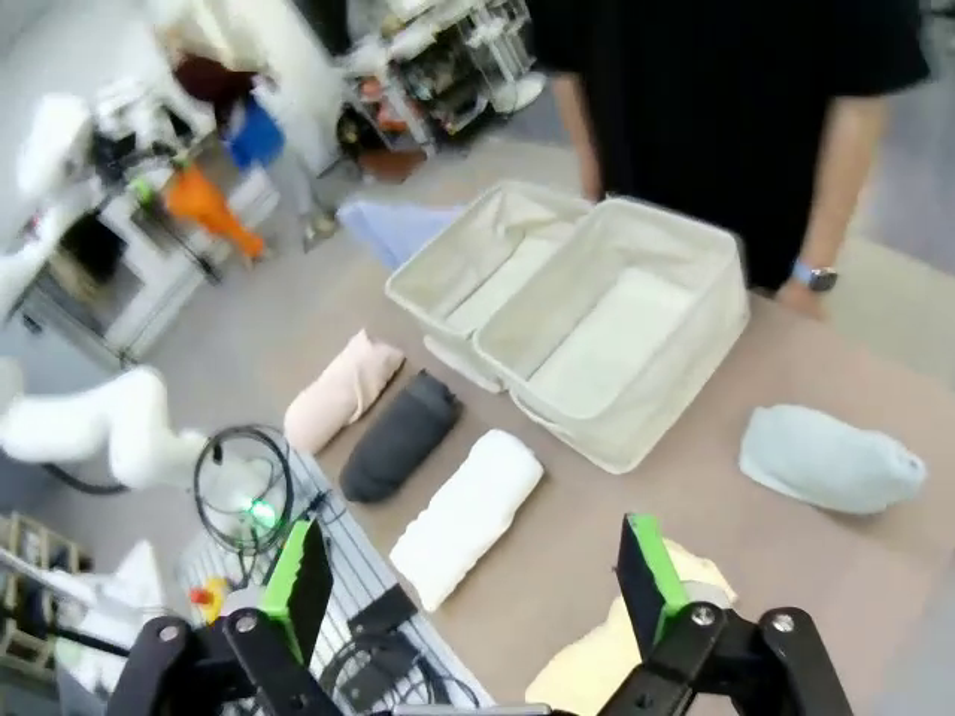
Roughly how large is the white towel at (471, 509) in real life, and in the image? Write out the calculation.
Real span ≈ 21.1 cm
Opposite edges: (411, 584), (524, 445)
Span in pixels = √((524 - 411)² + (584 - 445)²) = 179 px
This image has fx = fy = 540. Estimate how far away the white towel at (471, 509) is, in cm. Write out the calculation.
Distance from the camera = focal length × real span / span in pixels = 540 × 21.1 / 179 = 63.7 cm
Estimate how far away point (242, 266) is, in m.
3.792
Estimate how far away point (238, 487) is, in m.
0.980
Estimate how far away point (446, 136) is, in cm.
312.9
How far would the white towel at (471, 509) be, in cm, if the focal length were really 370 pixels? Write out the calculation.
Distance from the camera = focal length × real span / span in pixels = 370 × 21.1 / 179 = 43.6 cm
